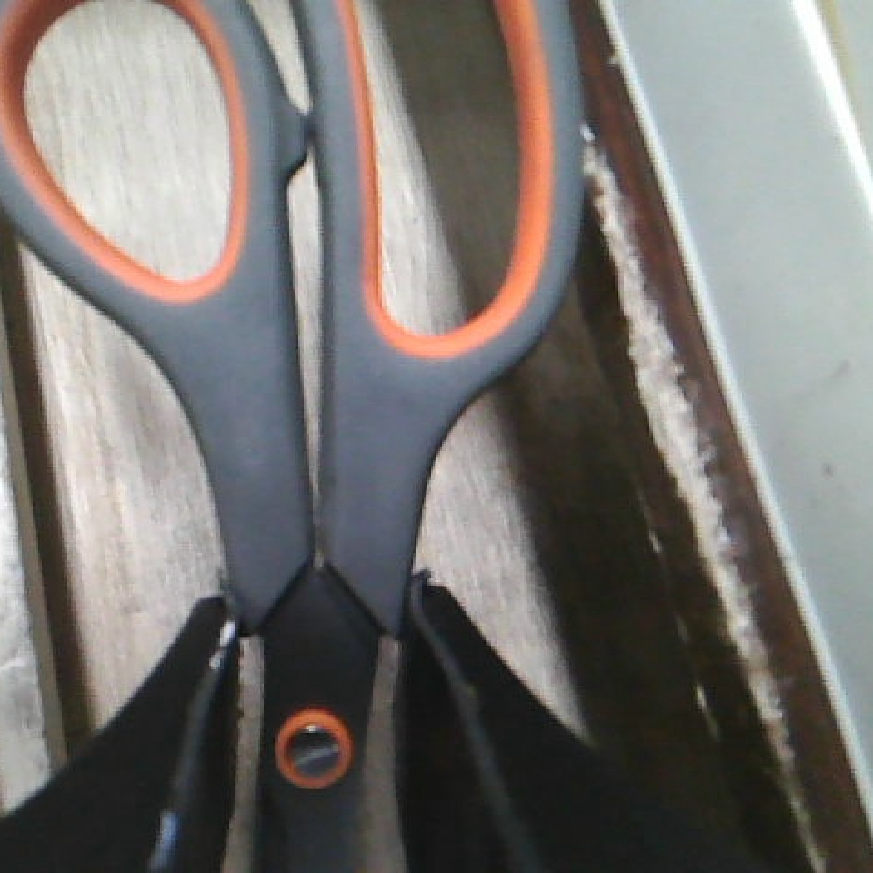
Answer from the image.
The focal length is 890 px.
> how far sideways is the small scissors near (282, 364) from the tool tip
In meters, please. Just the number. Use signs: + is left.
+0.004
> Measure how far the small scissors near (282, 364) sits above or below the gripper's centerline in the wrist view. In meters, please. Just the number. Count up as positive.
+0.042
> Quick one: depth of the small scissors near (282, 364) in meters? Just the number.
0.097
